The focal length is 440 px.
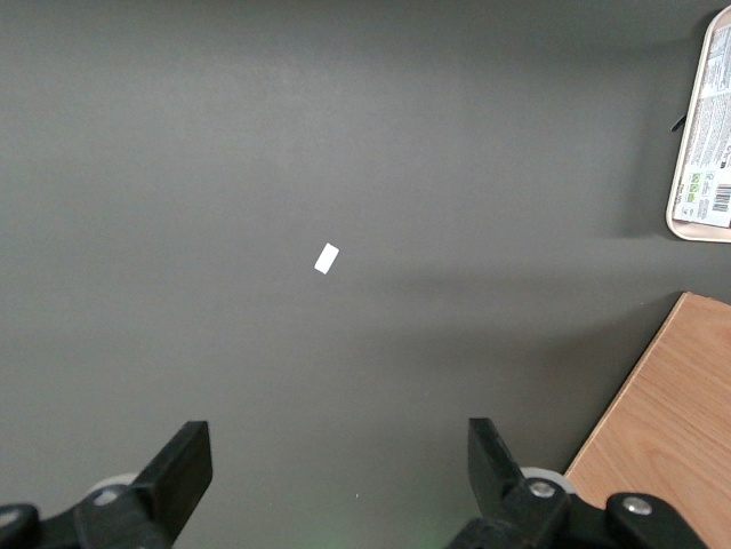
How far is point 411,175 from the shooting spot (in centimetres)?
53.2

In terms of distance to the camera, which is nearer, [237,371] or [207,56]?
[207,56]

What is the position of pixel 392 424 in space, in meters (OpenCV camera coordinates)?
(0.033, 0.204, 0.626)

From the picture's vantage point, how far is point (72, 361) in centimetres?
59.1

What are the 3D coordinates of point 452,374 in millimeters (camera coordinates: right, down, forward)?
(115, 128, 605)

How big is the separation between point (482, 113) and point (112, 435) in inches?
25.76

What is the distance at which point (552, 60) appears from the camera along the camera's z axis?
497 millimetres

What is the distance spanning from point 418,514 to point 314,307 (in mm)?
366

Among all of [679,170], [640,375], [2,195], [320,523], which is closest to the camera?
[2,195]

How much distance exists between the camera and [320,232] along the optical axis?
55.2 cm

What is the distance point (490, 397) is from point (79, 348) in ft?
1.84

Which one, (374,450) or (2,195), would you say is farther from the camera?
(374,450)

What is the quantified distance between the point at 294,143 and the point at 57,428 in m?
0.52

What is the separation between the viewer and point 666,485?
479 mm

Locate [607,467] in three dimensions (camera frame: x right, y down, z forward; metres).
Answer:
(0.308, 0.241, 0.568)

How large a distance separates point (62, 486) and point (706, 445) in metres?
0.83

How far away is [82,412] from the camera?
61.2 cm

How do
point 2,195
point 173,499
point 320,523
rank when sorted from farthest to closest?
1. point 320,523
2. point 2,195
3. point 173,499

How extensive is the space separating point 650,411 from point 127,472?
747 millimetres

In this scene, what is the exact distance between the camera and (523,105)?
1.678 feet

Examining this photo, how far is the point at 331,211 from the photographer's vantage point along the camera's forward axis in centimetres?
54.4

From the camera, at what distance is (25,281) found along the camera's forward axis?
0.56 m

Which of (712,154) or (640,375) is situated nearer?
(712,154)
